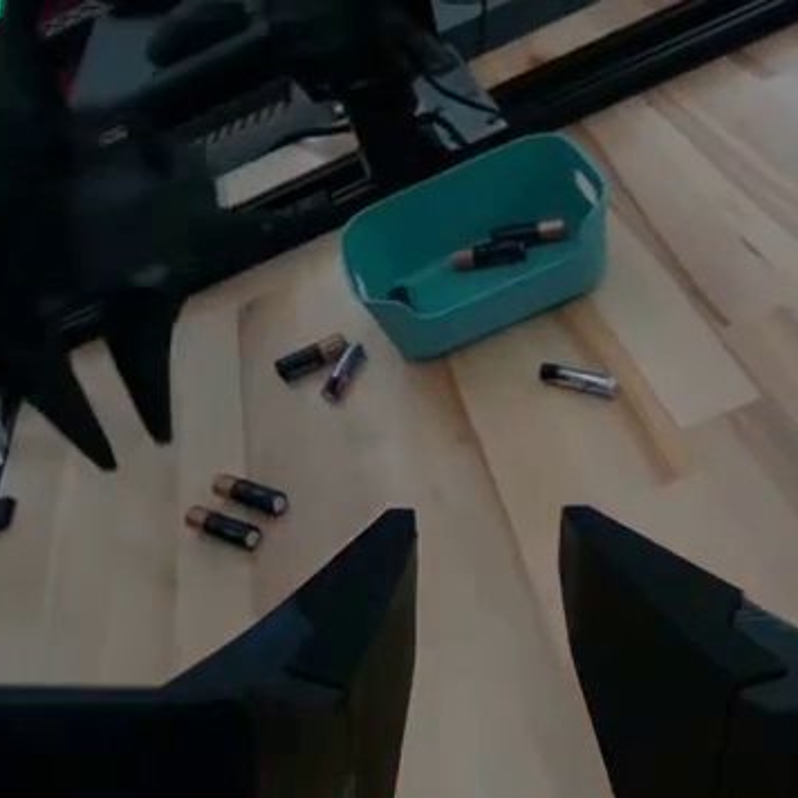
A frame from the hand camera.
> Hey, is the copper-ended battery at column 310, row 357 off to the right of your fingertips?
no
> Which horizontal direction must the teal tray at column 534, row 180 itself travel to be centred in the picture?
left
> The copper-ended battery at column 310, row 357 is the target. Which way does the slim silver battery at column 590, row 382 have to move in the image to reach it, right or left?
left
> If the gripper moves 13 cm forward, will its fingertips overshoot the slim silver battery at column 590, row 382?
no
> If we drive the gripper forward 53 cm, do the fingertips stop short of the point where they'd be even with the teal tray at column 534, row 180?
no
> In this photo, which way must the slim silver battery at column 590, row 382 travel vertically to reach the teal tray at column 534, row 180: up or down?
up
